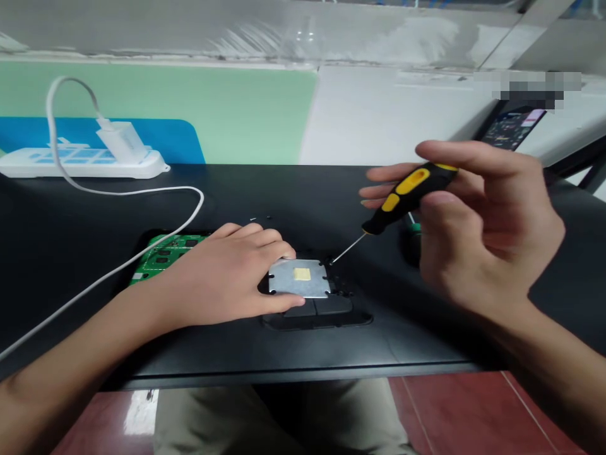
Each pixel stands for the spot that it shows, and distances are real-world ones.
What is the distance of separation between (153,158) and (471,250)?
41.6cm

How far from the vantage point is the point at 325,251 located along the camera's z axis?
24.9cm

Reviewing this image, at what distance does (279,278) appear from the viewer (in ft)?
0.67

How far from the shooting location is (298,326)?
0.19 m

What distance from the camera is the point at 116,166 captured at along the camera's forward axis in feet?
0.87

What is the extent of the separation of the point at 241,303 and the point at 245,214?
0.554 feet

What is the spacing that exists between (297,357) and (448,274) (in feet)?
0.50

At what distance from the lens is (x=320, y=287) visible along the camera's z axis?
0.703 feet

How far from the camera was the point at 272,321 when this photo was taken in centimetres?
18.4

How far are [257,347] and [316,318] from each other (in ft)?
0.20

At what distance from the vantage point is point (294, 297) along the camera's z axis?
0.602ft

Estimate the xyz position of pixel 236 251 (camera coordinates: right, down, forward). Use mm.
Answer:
(-53, 25, 151)

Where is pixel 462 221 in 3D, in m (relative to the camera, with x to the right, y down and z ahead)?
(0.076, -0.004, 0.113)

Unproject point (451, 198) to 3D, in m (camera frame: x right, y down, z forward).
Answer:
(0.079, -0.021, 0.125)

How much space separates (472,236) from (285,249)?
124mm

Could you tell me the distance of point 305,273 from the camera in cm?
21.5

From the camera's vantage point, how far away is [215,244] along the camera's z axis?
163 millimetres
